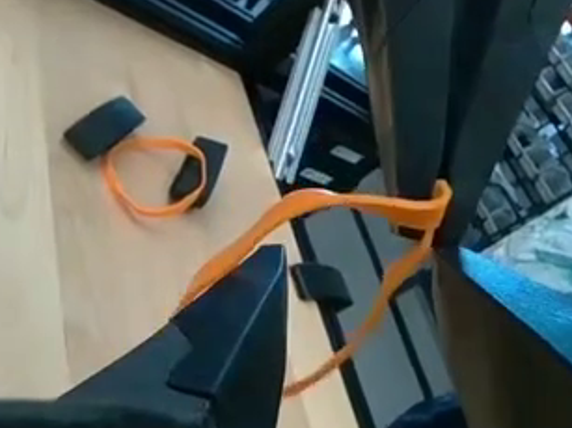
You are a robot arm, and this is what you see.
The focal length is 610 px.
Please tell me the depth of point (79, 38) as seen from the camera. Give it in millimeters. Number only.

368

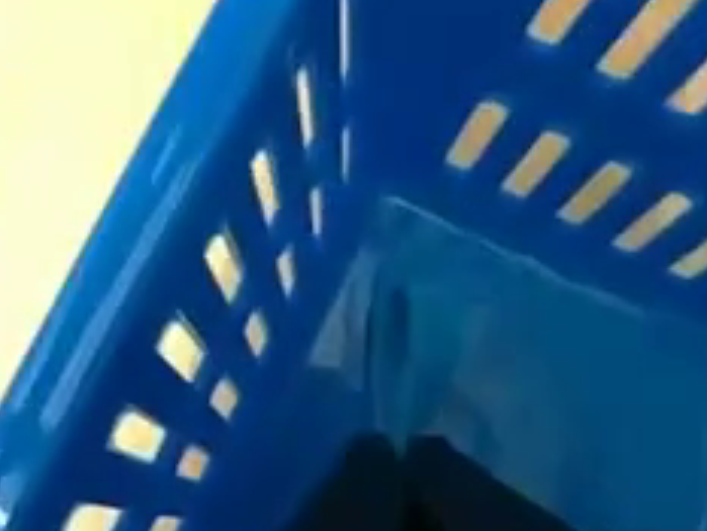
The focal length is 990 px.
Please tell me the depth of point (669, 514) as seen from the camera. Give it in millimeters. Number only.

113

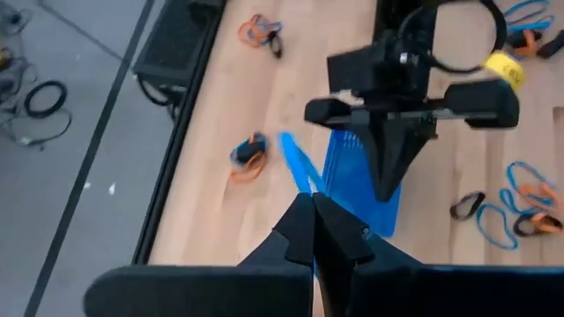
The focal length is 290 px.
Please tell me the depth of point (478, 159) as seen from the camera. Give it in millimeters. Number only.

451

